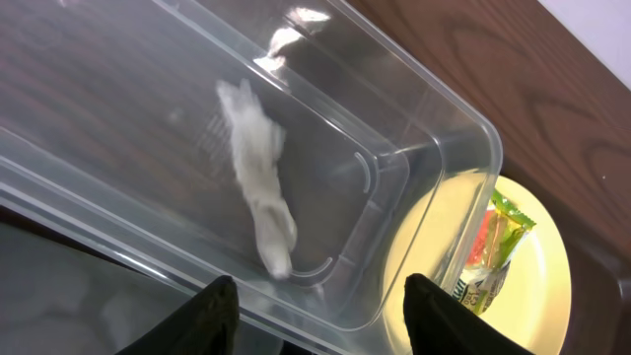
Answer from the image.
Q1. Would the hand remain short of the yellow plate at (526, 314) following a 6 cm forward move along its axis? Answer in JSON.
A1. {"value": true}

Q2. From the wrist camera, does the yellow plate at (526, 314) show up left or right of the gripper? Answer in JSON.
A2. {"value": "right"}

